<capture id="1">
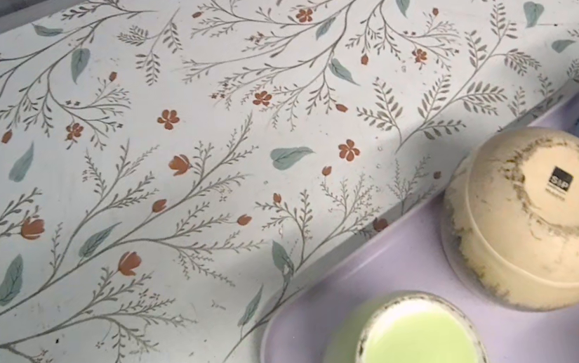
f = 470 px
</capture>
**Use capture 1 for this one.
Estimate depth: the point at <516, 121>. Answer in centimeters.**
Looks like 36.3 centimetres.

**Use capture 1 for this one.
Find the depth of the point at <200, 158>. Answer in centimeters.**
Roughly 36.1 centimetres.

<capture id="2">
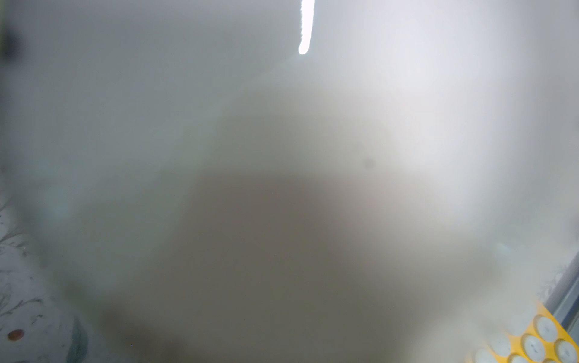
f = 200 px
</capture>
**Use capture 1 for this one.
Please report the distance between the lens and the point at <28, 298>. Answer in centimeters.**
32.4 centimetres.

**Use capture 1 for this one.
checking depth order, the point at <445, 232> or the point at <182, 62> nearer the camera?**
The point at <445, 232> is closer.

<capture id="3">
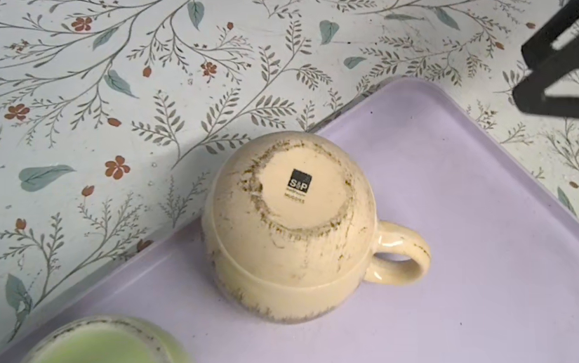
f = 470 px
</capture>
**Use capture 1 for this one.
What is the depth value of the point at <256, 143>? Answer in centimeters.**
I'd say 36.5 centimetres.

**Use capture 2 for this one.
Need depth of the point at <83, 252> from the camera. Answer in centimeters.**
I'd say 13.3 centimetres.

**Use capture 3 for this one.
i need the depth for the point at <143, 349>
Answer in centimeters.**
The depth is 18.7 centimetres.

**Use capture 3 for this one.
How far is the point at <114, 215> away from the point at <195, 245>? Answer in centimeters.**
The distance is about 5.7 centimetres.

